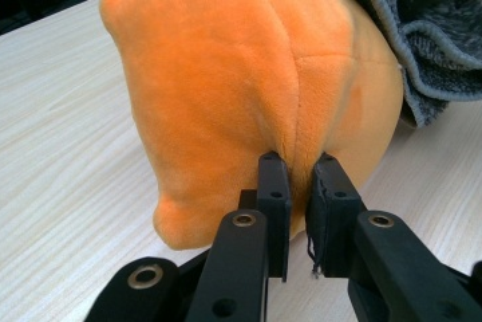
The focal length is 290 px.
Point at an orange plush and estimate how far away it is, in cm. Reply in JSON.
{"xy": [261, 77], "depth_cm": 10.9}
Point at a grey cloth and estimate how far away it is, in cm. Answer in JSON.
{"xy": [453, 75], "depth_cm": 15.9}
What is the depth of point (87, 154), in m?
0.21
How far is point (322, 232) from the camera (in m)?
0.08
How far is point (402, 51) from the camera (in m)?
0.14
